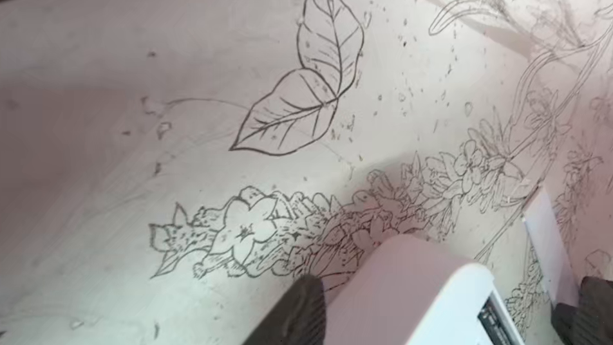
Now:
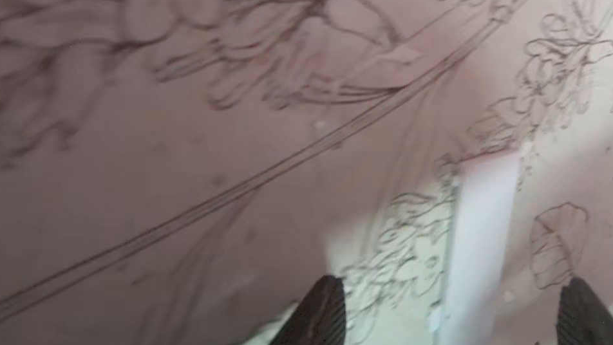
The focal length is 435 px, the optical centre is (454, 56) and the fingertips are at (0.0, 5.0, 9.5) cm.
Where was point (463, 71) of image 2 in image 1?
[544, 184]
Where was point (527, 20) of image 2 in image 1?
[562, 156]
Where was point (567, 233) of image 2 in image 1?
[602, 269]
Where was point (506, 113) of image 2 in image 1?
[562, 202]
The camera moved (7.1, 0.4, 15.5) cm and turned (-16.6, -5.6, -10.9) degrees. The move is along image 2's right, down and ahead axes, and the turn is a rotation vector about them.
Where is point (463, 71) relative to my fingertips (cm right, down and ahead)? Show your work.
Same point in image 1: (544, 184)
Lens distortion: small
Corrected for the turn = (544, 184) rotated by (16.6, 5.6, 10.9) degrees = (570, 75)
Disparity in x = 570 − 463 = 107 px
Pixels from centre = 570 − 454 = 116 px
Depth = (focal length × move right − pixels from centre × move ahead) / disparity = (435 × 7.1 − 116 × 15.5) / 107 = (3088.5 − 1798) / 107 = 1290.5 / 107 = 12.1 cm
Right of the camera = (x − centre x) × depth / focal length = (463 − 454) × 12.1 / 435 = 0.3 cm
Down from the camera = (y − centre y) × depth / focal length = (71 − 56) × 12.1 / 435 = 0.4 cm
From the fingertips = (right, down, depth) − fingertips = (0.3, 0.4, 12.1) − (0.0, 5.0, 9.5) = (0.3, -4.6, 2.6) cm
Would the fingertips close on that exact spot? no
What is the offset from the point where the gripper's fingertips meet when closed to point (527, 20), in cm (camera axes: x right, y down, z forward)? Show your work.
Same point in image 1: (562, 156)
Lens distortion: small
Corrected for the turn = (562, 156) rotated by (16.6, 5.6, 10.9) degrees = (595, 52)
Disparity in x = 595 − 527 = 68 px
Pixels from centre = 595 − 454 = 141 px
Depth = (focal length × move right − pixels from centre × move ahead) / disparity = (435 × 7.1 − 141 × 15.5) / 68 = (3088.5 − 2185.5) / 68 = 903 / 68 = 13.3 cm
Right of the camera = (x − centre x) × depth / focal length = (527 − 454) × 13.3 / 435 = 2.2 cm
Down from the camera = (y − centre y) × depth / focal length = (20 − 56) × 13.3 / 435 = -1.1 cm
From the fingertips = (right, down, depth) − fingertips = (2.2, -1.1, 13.3) − (0.0, 5.0, 9.5) = (2.2, -6.1, 3.8) cm
Would the fingertips close on that exact spot? no
